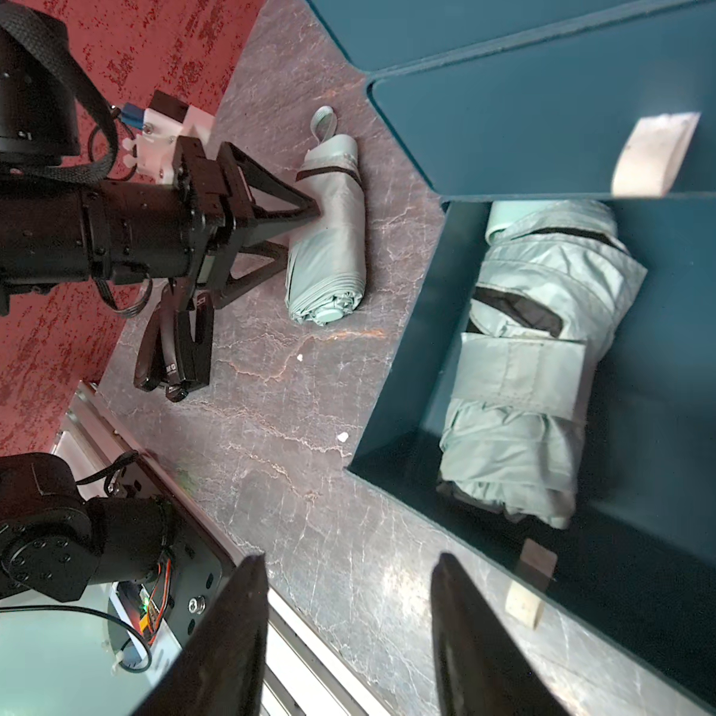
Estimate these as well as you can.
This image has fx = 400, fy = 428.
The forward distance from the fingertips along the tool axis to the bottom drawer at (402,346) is 13.1 centimetres.
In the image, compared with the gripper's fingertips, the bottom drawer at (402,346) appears higher.
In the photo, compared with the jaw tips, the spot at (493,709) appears lower.
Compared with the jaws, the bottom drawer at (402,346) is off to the right.
